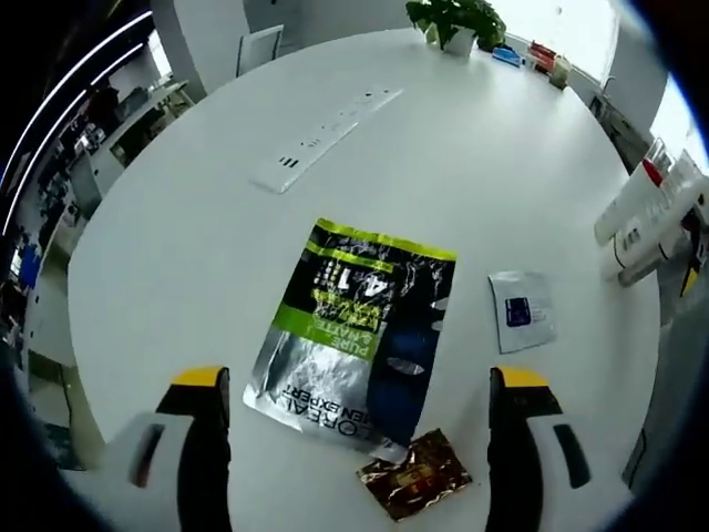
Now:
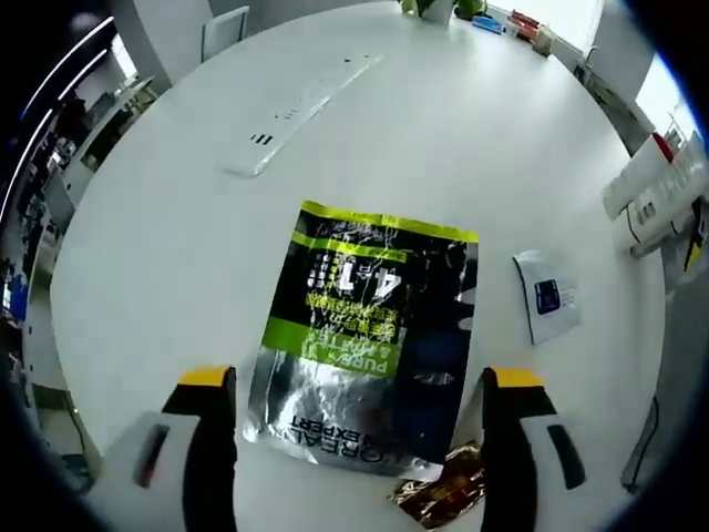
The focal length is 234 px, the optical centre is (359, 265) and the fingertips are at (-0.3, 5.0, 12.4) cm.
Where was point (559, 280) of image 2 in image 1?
[532, 299]
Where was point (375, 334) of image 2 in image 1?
[361, 325]
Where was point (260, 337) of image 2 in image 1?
[271, 320]
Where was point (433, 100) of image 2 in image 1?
[445, 134]
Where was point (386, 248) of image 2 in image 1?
[378, 260]
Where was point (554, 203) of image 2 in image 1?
[544, 229]
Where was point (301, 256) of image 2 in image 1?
[311, 261]
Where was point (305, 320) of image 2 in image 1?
[309, 309]
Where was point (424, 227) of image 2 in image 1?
[412, 246]
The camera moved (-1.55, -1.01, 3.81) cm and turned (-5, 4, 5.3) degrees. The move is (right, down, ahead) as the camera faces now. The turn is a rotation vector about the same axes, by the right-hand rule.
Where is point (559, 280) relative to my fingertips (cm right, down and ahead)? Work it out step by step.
Match in image 1: (532, 299)
Lens distortion: too large to triangulate
Estimated depth ≈ 13.1 cm
Right of the camera ≈ 15.6 cm
Down from the camera ≈ 1.2 cm
Offset = (right, down, depth) − fingertips = (15.6, 1.2, 13.1) − (-0.3, 5.0, 12.4) = (15.9, -3.8, 0.7) cm
Is that point where the fingertips would close? no
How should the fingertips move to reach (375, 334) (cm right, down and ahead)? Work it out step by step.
Match in image 1: (361, 325)
Lens distortion: small
Corrected for the turn = (361, 325) rotated by (5, -4, -5.3) degrees = (349, 304)
Parallax in y = 304 − 334 = -30 px
Pixels from centre = 304 − 265 = 39 px
Depth = (focal length × move down − pixels from centre × move ahead) / parallax = (234 × (-1.01) − 39 × 3.81) / (-30) = (-236.34 − 148.59) / (-30) = -384.93 / (-30) = 12.8 cm
Right of the camera ≈ 1.0 cm
Down from the camera ≈ 3.9 cm
Offset = (right, down, depth) − fingertips = (1.0, 3.9, 12.8) − (-0.3, 5.0, 12.4) = (1.3, -1.1, 0.4) cm
Is that point where the fingertips would close? maybe
